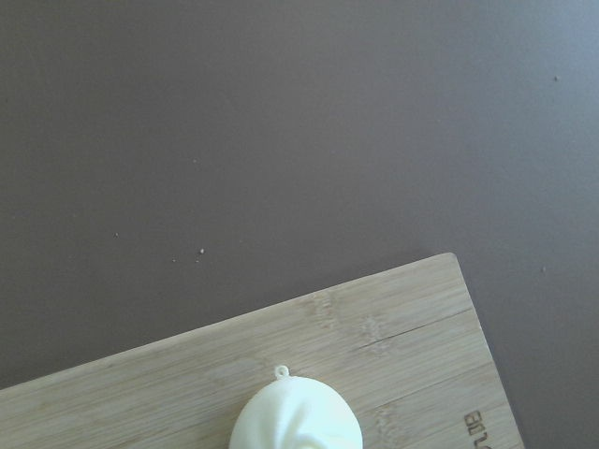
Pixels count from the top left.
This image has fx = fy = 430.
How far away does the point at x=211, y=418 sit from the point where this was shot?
Close to 207 millimeters.

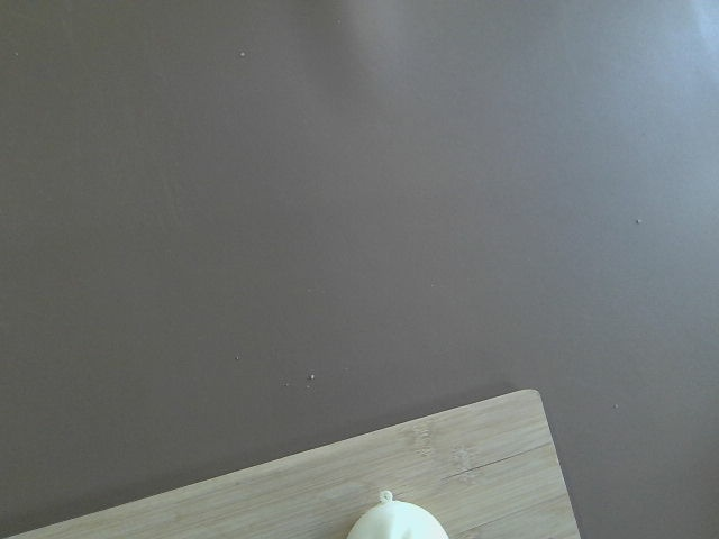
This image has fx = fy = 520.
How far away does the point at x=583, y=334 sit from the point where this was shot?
Close to 370 millimeters.

